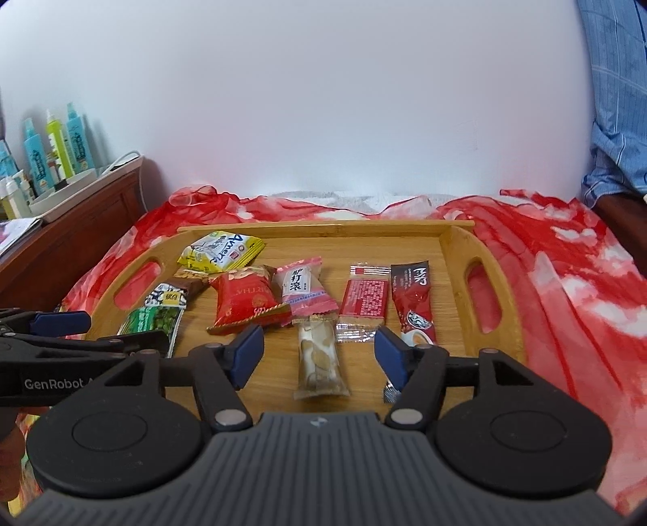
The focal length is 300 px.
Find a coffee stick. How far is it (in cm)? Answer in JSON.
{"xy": [413, 300], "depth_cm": 21.6}
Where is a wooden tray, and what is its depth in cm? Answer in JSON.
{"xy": [453, 243], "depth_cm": 28.9}
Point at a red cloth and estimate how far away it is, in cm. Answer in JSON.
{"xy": [574, 283], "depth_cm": 23.3}
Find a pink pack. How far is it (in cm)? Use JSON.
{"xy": [301, 291], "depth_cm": 23.9}
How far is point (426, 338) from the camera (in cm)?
18.2
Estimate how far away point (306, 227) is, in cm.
35.1
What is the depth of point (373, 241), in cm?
33.1
